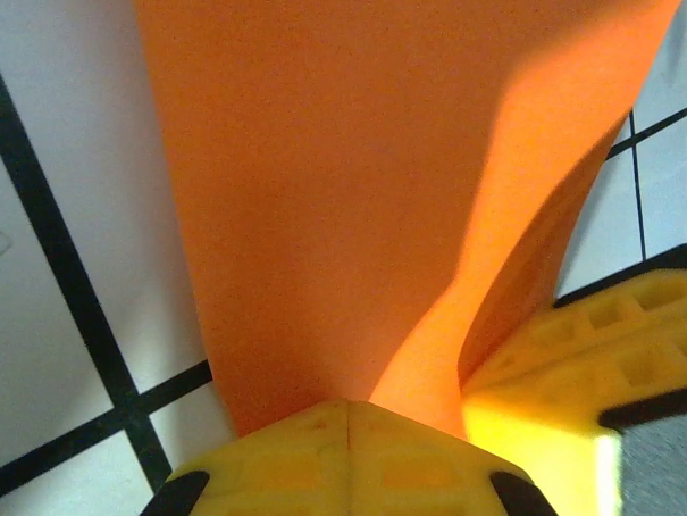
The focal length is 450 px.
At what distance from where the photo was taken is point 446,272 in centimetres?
11.2

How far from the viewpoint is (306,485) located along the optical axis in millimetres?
62

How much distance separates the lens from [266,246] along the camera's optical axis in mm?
82

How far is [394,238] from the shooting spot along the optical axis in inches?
3.98

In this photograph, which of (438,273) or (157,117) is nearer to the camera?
(157,117)

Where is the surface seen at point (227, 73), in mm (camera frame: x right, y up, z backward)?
(-19, 31, -74)

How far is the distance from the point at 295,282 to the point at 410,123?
4.5cm

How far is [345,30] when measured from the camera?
0.087m

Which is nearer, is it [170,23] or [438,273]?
[170,23]

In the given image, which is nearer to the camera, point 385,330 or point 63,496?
point 63,496

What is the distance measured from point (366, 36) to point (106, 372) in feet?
0.254

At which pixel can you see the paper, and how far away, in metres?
[317,179], 0.087 metres

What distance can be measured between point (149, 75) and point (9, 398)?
51 mm

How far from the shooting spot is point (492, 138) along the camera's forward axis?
0.121m

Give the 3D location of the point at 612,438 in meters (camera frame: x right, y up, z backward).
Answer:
(0.048, -0.032, -0.080)

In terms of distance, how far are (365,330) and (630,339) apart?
0.057 m

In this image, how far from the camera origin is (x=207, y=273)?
0.252 feet

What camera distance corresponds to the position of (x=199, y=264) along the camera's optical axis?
2.98 inches
